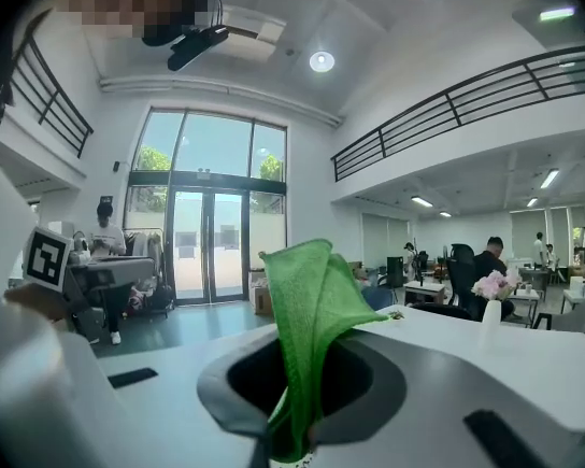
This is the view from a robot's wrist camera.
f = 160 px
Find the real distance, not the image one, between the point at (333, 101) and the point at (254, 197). 354cm.
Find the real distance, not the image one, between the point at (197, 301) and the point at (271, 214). 242cm.
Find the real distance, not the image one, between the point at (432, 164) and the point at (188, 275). 457cm.
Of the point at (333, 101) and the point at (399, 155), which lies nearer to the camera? The point at (399, 155).
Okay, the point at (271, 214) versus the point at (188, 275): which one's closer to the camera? The point at (188, 275).
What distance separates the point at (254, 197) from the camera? 355cm.
